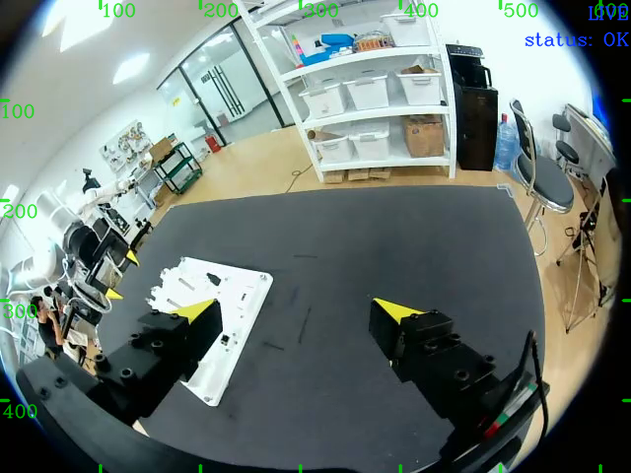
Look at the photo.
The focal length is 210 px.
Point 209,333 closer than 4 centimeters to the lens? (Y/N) N
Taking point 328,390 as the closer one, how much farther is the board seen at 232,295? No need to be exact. About 16 centimeters
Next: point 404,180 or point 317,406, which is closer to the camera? Point 317,406
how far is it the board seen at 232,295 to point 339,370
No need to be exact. About 23 centimeters
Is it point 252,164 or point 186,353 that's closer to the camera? Point 186,353
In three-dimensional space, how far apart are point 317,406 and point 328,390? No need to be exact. About 3 centimeters
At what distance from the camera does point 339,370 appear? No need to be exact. About 22 centimeters
